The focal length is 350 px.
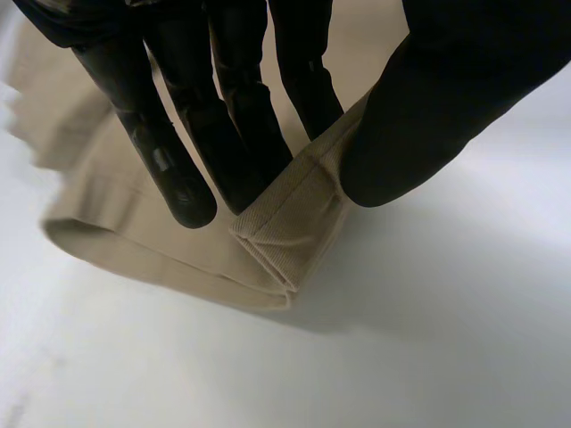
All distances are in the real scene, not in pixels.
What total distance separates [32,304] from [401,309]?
278 mm

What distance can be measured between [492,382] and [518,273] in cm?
6.2

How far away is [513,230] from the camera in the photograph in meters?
0.21

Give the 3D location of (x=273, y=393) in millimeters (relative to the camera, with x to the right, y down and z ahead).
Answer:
(-8, 107, 211)

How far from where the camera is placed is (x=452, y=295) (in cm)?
20.3

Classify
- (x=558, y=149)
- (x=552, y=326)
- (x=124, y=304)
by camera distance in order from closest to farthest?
(x=552, y=326), (x=558, y=149), (x=124, y=304)

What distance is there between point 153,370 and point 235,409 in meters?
0.06

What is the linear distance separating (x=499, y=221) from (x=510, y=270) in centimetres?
3.0

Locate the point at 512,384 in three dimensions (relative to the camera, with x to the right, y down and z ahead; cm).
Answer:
(11.8, 8.8, 18.2)

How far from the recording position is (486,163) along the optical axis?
224 mm

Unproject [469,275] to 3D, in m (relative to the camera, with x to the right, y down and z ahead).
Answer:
(0.107, 0.035, 0.204)

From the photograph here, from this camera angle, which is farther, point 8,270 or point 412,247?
point 8,270

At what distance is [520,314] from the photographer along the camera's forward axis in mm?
191

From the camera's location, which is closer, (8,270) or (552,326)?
(552,326)

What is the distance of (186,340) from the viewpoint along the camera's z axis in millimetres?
230

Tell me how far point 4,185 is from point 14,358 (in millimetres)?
178

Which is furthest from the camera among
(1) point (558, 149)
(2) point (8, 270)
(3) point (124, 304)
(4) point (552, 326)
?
(2) point (8, 270)

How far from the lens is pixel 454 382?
0.19 meters

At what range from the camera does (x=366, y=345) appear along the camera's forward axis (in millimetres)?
206

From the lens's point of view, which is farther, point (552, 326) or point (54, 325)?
point (54, 325)

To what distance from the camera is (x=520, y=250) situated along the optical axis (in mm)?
202

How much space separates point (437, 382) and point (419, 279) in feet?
0.19

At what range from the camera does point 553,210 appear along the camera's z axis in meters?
0.20
